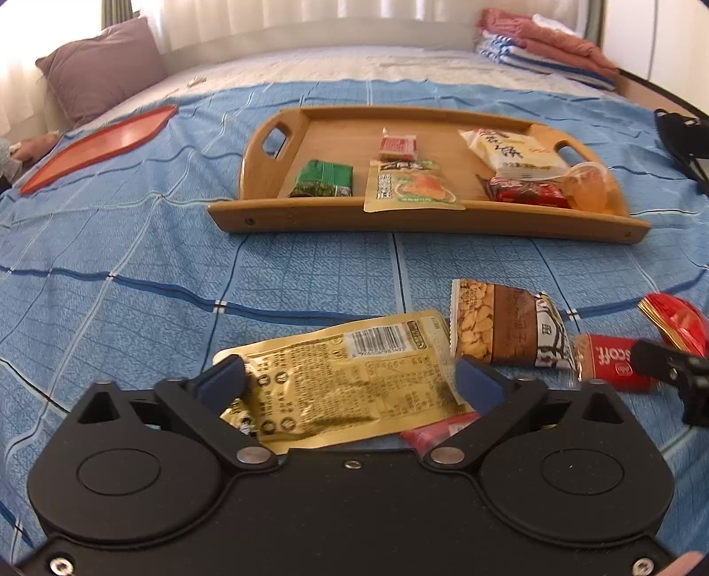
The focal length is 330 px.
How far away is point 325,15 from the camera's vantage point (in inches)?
44.15

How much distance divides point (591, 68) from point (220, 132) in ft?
4.532

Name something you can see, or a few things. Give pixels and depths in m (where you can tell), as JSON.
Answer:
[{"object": "wooden tray", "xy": [426, 219], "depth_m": 0.220}, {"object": "red biscuit packet", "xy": [614, 361], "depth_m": 0.139}, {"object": "gold foil snack packet", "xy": [337, 381], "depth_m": 0.145}, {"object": "purple pillow", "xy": [100, 67]}, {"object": "peanut packet", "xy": [501, 328], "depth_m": 0.155}, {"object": "jelly cup", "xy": [587, 184], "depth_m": 0.234}]

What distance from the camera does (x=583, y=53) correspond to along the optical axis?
32.72 inches

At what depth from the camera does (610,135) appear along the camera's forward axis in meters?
0.438

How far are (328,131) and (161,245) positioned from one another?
23.8cm

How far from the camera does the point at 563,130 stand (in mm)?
425

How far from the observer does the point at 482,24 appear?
3.640 ft

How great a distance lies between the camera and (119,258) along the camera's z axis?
218mm

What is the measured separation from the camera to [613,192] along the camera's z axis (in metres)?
0.237

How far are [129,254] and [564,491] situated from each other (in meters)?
0.287

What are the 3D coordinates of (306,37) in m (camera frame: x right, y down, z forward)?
(-0.212, -1.094, 1.201)

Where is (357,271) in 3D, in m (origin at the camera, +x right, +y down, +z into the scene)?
(0.003, -0.004, 0.205)

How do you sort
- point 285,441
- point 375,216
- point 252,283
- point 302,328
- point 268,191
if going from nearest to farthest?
point 285,441
point 302,328
point 252,283
point 375,216
point 268,191

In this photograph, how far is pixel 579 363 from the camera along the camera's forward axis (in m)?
0.147

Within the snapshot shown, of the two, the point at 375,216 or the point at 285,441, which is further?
the point at 375,216

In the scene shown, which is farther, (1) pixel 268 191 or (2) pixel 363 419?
(1) pixel 268 191

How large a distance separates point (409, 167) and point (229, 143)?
23.3 centimetres
